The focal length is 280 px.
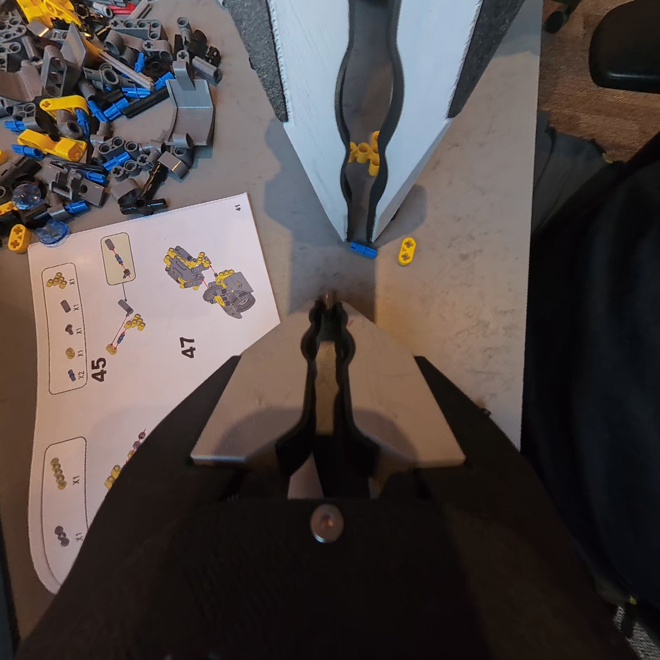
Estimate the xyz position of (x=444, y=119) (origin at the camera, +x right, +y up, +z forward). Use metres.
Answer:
(0.043, 0.079, 0.104)

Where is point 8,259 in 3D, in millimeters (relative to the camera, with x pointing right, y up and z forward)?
(-181, 40, 156)

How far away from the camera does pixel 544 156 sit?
0.850ft

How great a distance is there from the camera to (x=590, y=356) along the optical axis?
0.550 feet

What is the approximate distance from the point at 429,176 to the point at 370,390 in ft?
0.488

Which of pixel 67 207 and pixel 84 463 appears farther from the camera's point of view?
pixel 67 207

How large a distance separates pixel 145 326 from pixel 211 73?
0.159m

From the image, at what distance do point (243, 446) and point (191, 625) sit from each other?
3.1 cm

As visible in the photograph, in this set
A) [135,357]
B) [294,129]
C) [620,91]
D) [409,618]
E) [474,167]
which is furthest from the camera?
[620,91]

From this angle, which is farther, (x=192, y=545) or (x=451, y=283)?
(x=451, y=283)

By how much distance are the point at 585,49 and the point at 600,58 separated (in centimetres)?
127.8

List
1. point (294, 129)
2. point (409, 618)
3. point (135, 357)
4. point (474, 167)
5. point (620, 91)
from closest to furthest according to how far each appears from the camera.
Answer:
1. point (409, 618)
2. point (294, 129)
3. point (135, 357)
4. point (474, 167)
5. point (620, 91)

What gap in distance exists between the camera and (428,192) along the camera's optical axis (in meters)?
0.166

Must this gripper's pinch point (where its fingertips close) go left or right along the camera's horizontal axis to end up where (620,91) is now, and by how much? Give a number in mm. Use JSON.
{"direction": "right", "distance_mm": 1015}

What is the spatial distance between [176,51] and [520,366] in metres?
0.280

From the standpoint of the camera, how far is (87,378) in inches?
5.62

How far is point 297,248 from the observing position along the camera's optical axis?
0.160 meters

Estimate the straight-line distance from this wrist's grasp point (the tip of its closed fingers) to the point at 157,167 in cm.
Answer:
12.6

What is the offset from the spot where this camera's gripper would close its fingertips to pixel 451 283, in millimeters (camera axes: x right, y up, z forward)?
(70, 11, 6)

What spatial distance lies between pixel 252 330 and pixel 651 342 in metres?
0.211

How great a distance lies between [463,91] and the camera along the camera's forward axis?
0.320 feet

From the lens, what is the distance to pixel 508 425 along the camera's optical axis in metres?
0.146

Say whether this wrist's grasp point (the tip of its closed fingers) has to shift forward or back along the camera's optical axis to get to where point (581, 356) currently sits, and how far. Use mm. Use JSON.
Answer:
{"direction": "forward", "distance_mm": 20}

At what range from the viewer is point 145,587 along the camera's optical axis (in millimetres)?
43

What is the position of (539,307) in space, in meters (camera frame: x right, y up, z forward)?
(0.157, 0.017, 0.208)

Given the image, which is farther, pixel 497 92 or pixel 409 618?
pixel 497 92

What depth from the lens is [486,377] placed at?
0.491 ft
